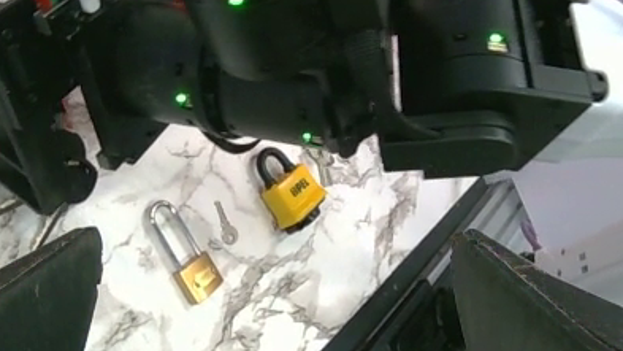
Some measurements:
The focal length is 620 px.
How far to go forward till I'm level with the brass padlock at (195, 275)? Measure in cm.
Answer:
13.5cm.
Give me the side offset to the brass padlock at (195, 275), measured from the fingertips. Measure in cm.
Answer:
Left 6.6cm.
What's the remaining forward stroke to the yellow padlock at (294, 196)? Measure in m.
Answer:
0.222m.
